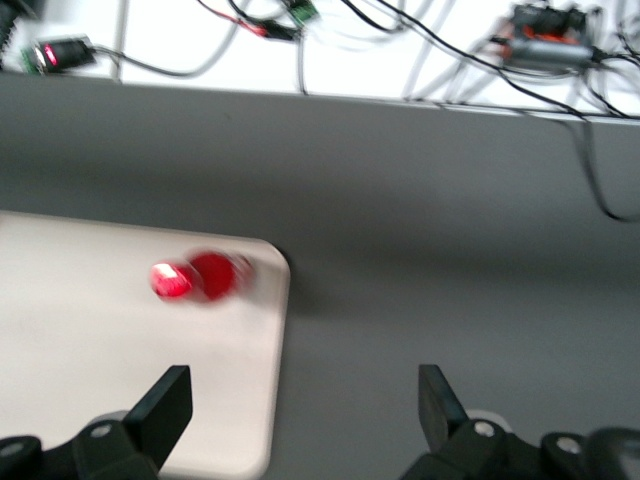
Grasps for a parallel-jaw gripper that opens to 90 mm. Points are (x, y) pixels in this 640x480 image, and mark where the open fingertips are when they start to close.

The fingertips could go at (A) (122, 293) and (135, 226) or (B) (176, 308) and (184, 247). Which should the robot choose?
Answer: B

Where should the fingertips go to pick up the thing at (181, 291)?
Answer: [[190, 312], [202, 246]]

